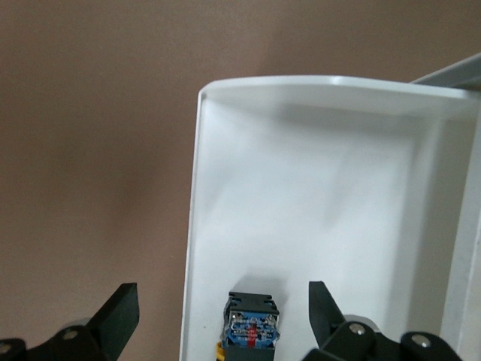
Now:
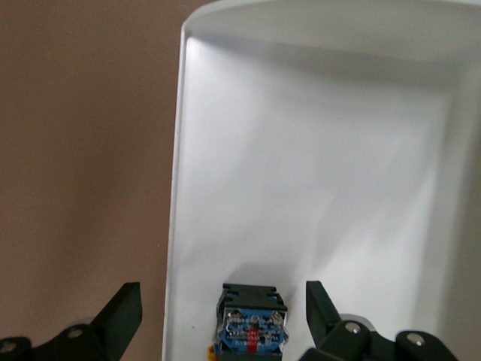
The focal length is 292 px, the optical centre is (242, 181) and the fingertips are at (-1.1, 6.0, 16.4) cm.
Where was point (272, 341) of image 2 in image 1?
[267, 338]
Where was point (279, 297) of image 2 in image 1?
[273, 303]
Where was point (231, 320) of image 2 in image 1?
[235, 321]
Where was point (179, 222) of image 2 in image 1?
[195, 243]
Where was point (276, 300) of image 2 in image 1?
[271, 306]
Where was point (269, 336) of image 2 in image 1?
[264, 334]
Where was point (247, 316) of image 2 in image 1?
[248, 318]
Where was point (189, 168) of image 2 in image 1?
[203, 201]
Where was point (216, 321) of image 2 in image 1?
[223, 322]
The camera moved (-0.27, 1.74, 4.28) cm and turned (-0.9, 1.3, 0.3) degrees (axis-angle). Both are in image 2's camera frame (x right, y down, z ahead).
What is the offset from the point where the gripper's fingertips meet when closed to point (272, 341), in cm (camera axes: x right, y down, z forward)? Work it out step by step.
In image 1: (267, 338)
Lens distortion: small
Corrected for the turn = (267, 338) rotated by (0.9, -1.3, -0.3) degrees = (261, 332)
Shift in x = 261 − 272 = -11 px
Pixels from centre = 261 − 242 = 19 px
Depth = (focal length × move right − pixels from centre × move ahead) ÷ shift = (292 × (-0.27) − 19 × 4.28) ÷ (-11) = (-78.84 − 81.32) ÷ (-11) = -160.16 ÷ (-11) = 14.6 cm
Right of the camera = (x − centre x) × depth ÷ focal length = (272 − 242) × 14.6 ÷ 292 = 1.5 cm
Down from the camera = (y − centre y) × depth ÷ focal length = (341 − 181) × 14.6 ÷ 292 = 8.0 cm
From the fingertips = (right, down, depth) − fingertips = (1.5, 8.0, 14.6) − (-1.1, 6.0, 16.4) = (2.6, 2.0, -1.8) cm
Between the fingers? no
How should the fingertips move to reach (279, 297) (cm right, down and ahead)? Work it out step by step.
In image 1: (273, 303)
Lens distortion: small
Corrected for the turn = (273, 303) rotated by (0.9, -1.3, -0.3) degrees = (267, 297)
Shift in x = 267 − 279 = -12 px
Pixels from centre = 267 − 242 = 25 px
Depth = (focal length × move right − pixels from centre × move ahead) ÷ shift = (292 × (-0.27) − 25 × 4.28) ÷ (-12) = (-78.84 − 107) ÷ (-12) = -185.84 ÷ (-12) = 15.5 cm
Right of the camera = (x − centre x) × depth ÷ focal length = (279 − 242) × 15.5 ÷ 292 = 2.0 cm
Down from the camera = (y − centre y) × depth ÷ focal length = (297 − 181) × 15.5 ÷ 292 = 6.2 cm
From the fingertips = (right, down, depth) − fingertips = (2.0, 6.2, 15.5) − (-1.1, 6.0, 16.4) = (3.1, 0.2, -0.9) cm
Between the fingers? maybe
